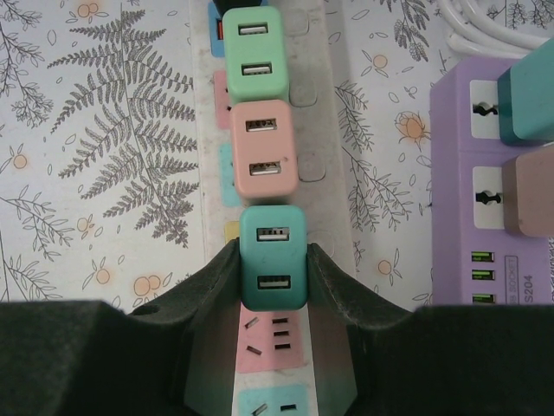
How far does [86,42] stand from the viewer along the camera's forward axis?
0.219 metres

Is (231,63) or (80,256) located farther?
(80,256)

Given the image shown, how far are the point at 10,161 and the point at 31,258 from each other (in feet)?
0.204

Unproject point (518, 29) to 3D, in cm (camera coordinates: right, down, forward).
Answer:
(16.1, -11.9, 22.7)

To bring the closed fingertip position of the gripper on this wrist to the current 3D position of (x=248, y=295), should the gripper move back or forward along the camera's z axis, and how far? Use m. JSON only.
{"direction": "back", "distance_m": 0.062}

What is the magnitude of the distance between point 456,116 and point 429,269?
9.1 centimetres

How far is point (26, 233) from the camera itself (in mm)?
205

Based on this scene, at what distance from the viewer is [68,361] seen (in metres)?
0.031

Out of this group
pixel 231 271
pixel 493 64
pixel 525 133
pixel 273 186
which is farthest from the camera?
pixel 493 64

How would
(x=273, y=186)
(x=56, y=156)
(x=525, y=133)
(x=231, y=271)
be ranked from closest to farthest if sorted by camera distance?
1. (x=231, y=271)
2. (x=273, y=186)
3. (x=525, y=133)
4. (x=56, y=156)

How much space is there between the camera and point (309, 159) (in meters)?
0.182

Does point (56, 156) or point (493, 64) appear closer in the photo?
point (493, 64)

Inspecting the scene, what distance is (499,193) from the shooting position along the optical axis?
0.186 m

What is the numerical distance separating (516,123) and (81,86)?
253 millimetres

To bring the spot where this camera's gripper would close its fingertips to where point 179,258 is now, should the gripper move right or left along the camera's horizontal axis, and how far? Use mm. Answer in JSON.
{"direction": "left", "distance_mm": 58}

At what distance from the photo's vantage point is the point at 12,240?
20.4 cm

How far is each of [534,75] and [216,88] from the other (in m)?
0.157

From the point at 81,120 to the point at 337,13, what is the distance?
0.180 metres

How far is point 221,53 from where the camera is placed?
0.618ft

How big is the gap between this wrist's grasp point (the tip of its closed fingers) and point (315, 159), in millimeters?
59

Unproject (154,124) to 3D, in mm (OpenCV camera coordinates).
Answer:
(-78, -52, 214)

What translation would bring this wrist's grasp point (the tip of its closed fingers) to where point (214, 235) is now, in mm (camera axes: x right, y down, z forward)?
(-32, -4, 27)

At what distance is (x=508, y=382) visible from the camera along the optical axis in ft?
0.099

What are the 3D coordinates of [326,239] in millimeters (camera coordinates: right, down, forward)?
(25, 17, 178)

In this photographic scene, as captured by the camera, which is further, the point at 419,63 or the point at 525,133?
the point at 419,63

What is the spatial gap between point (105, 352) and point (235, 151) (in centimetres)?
11.0

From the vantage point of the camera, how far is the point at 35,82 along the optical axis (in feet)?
0.707
